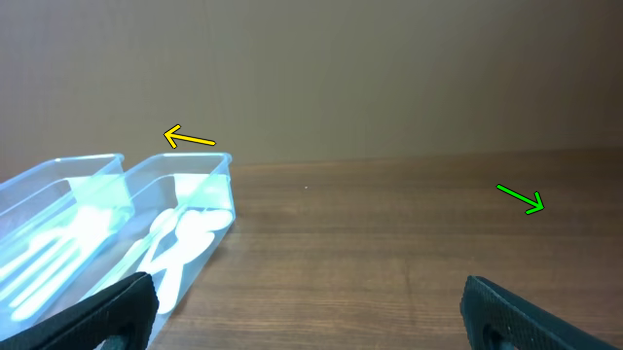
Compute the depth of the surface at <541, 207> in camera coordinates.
42.7 cm
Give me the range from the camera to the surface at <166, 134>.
64.1 cm
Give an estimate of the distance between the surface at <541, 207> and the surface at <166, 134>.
65.6 cm
